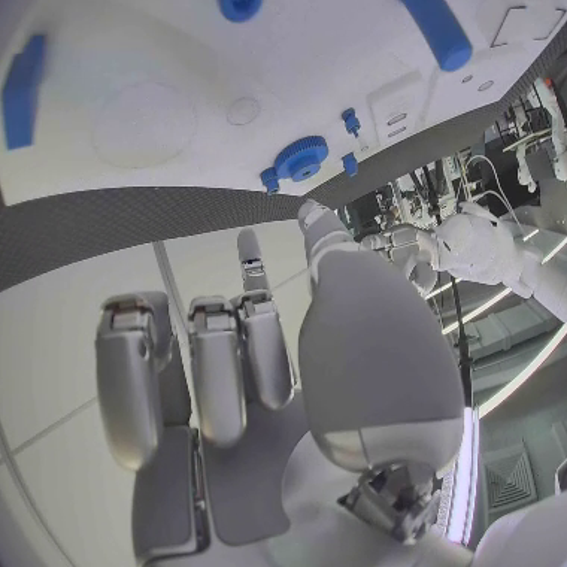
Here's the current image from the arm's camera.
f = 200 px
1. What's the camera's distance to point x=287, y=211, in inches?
approximately 19 in
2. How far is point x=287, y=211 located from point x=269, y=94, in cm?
approximately 38 cm
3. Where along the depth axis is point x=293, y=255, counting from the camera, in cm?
approximately 147 cm
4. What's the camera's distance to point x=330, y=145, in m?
approximately 0.21 m
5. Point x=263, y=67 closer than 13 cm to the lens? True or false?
true
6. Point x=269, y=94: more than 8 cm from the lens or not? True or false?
true
